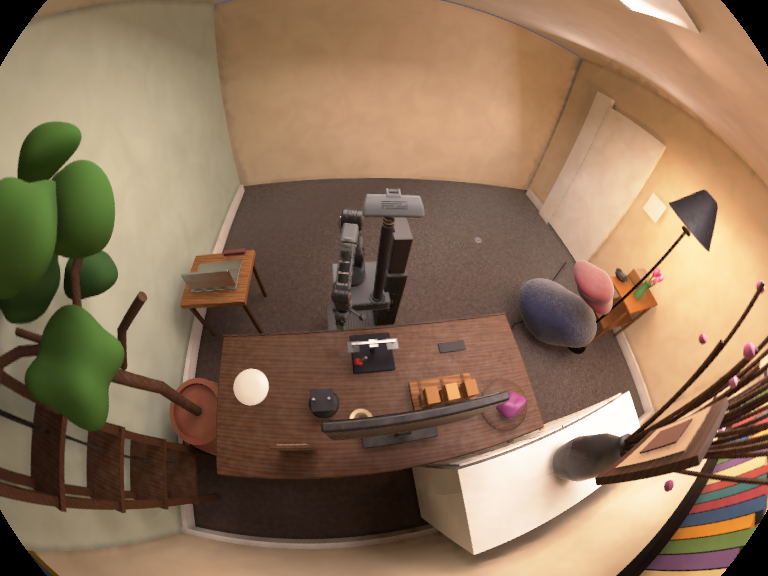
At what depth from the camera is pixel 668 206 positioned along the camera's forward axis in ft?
5.329

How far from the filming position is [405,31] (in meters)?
2.064

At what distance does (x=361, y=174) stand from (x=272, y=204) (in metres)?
1.370

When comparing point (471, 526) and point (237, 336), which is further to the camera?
point (237, 336)

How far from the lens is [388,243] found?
111.3cm

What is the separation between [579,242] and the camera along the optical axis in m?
3.054

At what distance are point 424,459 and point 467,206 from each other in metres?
3.373

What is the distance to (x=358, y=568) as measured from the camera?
83.0 cm

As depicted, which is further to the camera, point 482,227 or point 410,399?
point 482,227

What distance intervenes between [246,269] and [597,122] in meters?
4.376

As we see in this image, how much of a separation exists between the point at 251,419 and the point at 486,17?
442.9 cm

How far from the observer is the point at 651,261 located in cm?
197.4

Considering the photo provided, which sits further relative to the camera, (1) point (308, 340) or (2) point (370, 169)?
(2) point (370, 169)

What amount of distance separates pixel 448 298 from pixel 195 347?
95.81 inches

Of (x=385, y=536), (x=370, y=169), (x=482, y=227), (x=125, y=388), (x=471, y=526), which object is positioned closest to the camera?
(x=471, y=526)

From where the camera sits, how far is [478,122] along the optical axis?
3.167 meters

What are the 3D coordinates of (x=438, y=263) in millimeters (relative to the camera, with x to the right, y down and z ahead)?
(593, -266, 2858)

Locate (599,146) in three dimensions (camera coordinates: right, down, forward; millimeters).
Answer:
(2824, -1854, 2344)

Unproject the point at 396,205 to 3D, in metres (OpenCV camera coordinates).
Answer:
(0.044, -0.291, 0.912)

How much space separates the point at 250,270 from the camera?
6.056 feet

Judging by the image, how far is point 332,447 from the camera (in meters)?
1.073

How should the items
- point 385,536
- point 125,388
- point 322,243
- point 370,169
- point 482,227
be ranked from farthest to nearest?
point 370,169
point 482,227
point 322,243
point 385,536
point 125,388

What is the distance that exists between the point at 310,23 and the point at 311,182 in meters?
2.245
